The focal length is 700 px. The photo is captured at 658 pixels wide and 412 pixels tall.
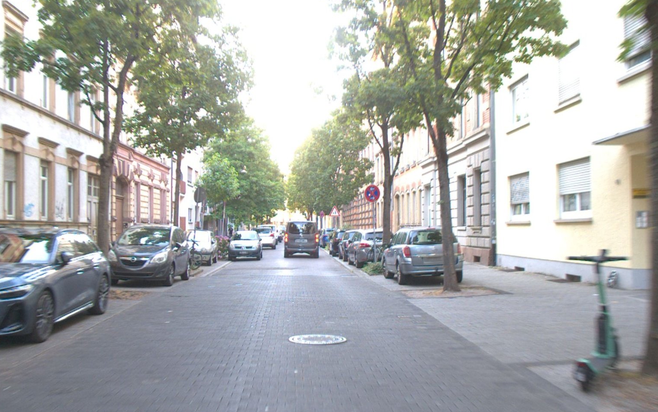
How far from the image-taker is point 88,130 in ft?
86.9

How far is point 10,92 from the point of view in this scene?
750 inches

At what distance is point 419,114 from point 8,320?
9.99 m

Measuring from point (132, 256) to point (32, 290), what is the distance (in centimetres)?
887

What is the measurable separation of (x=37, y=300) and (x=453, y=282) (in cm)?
950

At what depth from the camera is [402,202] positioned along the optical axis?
4547 cm

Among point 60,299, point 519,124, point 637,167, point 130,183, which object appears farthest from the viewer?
point 130,183

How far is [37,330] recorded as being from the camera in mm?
8987

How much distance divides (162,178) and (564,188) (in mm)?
28412

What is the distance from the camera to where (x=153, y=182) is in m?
39.3

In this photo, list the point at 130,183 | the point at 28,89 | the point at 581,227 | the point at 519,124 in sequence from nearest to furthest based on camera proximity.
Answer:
the point at 581,227 → the point at 28,89 → the point at 519,124 → the point at 130,183

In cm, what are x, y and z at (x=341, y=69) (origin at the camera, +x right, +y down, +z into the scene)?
(42, -431, 2313)

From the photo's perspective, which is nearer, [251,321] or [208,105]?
[251,321]

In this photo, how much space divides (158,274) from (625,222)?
11127mm

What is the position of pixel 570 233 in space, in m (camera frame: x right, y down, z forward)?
(6.14, 0.67, 17.85)

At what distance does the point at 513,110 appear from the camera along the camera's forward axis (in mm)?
23120

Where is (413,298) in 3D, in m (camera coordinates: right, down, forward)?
(1.77, 1.84, 14.51)

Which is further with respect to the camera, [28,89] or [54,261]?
[28,89]

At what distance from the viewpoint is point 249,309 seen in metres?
12.1

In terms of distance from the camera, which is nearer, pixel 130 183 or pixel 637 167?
pixel 637 167

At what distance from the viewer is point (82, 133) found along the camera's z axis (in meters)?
26.0

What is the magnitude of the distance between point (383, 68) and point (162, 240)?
865 centimetres

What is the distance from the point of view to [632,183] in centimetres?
1463
